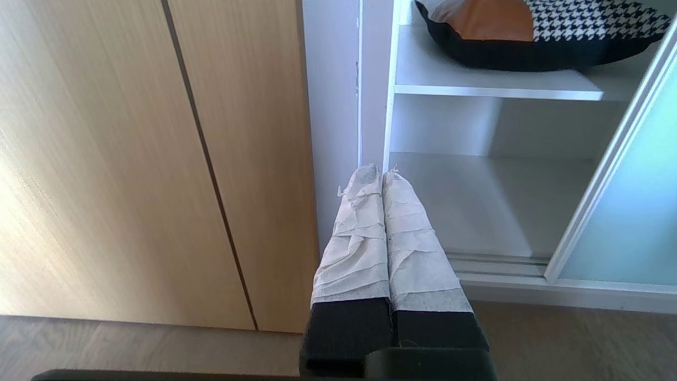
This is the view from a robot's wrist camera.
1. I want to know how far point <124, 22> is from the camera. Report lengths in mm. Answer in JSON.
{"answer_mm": 457}
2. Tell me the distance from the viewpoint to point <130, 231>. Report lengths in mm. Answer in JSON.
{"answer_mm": 688}
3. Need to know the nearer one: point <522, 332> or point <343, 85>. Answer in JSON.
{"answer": "point <343, 85>"}
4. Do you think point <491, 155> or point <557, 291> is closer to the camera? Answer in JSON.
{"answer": "point <557, 291>"}
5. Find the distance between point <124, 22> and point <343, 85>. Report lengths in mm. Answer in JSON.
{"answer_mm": 322}
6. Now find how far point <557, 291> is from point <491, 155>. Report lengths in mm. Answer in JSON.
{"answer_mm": 574}
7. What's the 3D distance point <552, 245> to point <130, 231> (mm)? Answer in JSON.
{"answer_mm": 1054}
